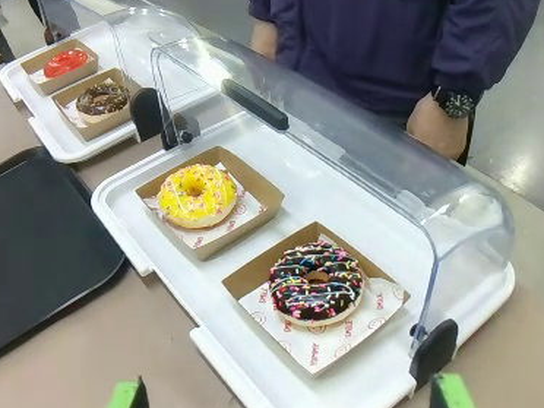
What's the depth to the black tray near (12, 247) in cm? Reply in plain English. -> The depth is 64.0 centimetres.
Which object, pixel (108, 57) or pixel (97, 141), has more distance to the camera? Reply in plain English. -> It's pixel (108, 57).
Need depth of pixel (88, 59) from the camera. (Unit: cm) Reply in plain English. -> Pixel (88, 59) sits about 93.0 centimetres away.
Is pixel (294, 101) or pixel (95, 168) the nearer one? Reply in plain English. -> Pixel (294, 101) is closer.
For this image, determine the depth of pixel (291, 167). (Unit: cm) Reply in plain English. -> 69.2 centimetres.
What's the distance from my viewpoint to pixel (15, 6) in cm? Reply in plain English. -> Its depth is about 240.4 centimetres.
